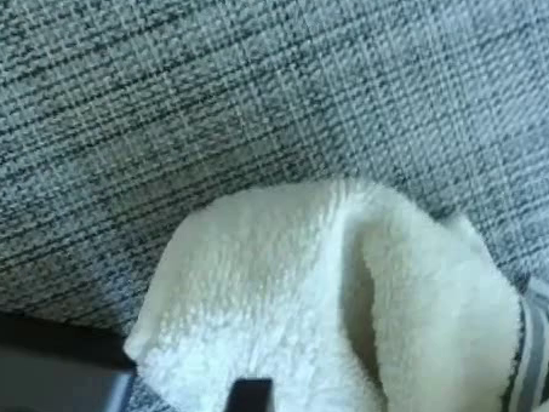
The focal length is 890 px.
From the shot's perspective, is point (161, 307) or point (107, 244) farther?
point (107, 244)

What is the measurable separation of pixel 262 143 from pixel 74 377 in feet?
0.284

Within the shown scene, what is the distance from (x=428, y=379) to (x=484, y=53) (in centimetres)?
9.9

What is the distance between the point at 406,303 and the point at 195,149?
0.076 m

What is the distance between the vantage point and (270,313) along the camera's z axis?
231mm

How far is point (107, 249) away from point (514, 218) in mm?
129

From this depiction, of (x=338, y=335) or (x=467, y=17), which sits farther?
(x=467, y=17)

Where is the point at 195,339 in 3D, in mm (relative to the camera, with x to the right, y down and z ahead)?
(-20, 34, 226)

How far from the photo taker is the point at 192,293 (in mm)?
227

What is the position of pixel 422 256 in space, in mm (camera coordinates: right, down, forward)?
(41, 14, 244)

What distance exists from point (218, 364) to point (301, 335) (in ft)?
0.076

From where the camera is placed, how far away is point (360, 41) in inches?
10.30

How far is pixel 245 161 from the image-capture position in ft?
0.878

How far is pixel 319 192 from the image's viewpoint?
0.789 feet

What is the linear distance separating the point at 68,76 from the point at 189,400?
95 millimetres

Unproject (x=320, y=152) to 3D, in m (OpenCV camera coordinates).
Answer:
(0.014, -0.016, 0.270)

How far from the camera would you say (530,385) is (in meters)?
0.259

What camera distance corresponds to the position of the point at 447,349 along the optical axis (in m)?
0.247

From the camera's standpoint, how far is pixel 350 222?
24.3 centimetres

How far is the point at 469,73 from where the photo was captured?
269 mm
